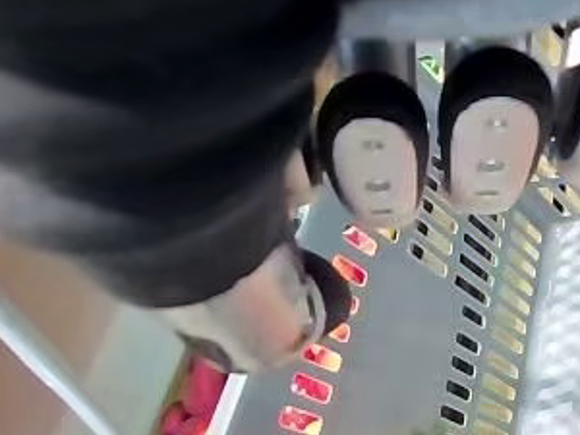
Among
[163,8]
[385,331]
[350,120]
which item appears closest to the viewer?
[163,8]

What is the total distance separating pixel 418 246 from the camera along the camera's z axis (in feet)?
0.941

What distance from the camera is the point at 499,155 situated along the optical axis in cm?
9.9

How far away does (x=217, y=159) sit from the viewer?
0.071 metres

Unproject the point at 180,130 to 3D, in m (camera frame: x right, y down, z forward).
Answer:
(-0.011, -0.009, 0.065)

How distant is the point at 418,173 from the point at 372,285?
6.71 inches

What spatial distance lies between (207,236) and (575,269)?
31.3 cm

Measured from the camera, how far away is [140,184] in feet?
0.231

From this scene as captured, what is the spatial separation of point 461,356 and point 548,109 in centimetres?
22.7

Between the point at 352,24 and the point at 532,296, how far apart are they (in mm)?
308

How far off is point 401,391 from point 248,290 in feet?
0.663

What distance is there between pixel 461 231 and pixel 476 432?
0.105 m

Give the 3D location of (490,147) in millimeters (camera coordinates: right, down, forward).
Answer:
(35, -12, 98)

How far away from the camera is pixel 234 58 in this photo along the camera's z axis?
6.2 cm

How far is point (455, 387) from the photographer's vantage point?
289 millimetres

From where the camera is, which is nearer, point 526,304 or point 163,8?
point 163,8

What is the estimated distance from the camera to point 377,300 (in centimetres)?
26.9

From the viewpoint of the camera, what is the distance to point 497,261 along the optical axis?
320 mm

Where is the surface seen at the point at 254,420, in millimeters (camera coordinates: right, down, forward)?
(-13, 78, 226)

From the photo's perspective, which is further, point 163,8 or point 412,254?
point 412,254

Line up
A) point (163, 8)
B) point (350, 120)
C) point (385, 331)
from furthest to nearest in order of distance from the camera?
1. point (385, 331)
2. point (350, 120)
3. point (163, 8)

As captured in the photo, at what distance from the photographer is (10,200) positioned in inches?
2.84

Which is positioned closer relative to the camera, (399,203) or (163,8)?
(163,8)
